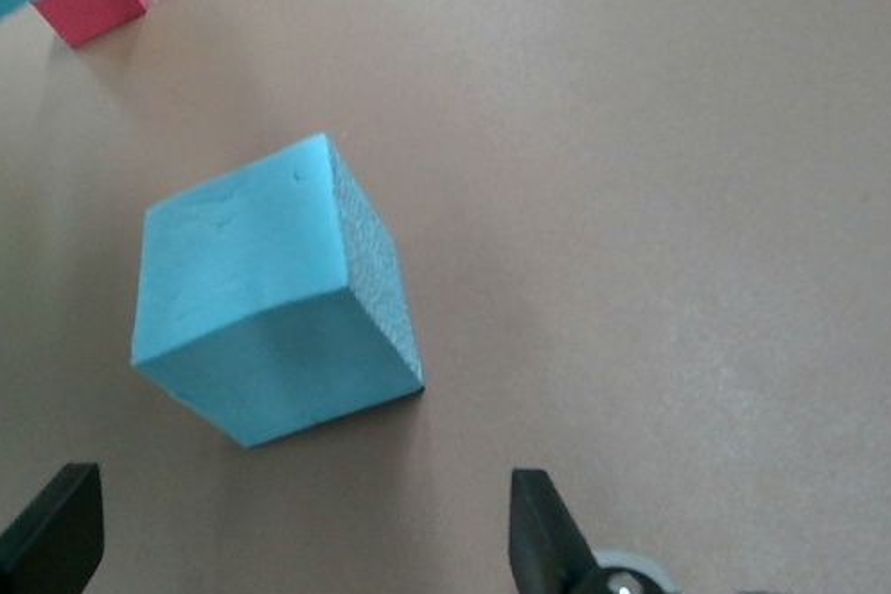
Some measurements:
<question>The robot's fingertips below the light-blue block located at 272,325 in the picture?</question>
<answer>Yes</answer>
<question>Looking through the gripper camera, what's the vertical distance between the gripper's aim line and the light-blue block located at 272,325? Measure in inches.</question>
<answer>Up: 1.3 inches</answer>
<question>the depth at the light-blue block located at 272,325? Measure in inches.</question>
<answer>7.0 inches</answer>
